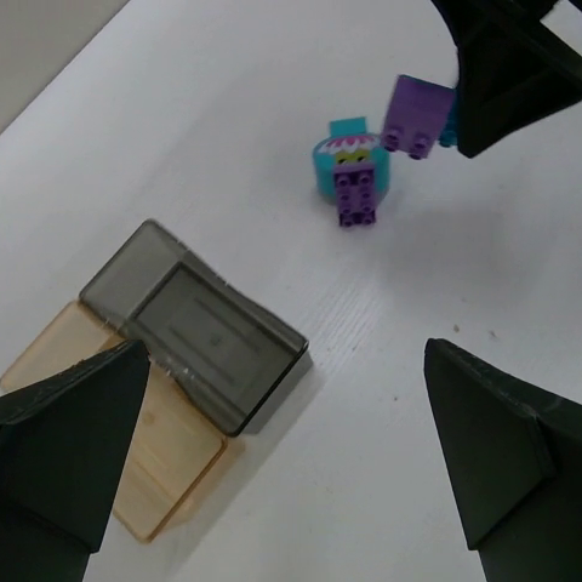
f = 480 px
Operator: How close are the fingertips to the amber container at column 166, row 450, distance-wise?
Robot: approx. 25.5 cm
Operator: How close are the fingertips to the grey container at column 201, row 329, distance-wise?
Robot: approx. 25.2 cm
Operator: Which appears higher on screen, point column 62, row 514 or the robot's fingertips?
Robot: the robot's fingertips
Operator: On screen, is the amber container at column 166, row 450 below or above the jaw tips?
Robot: below
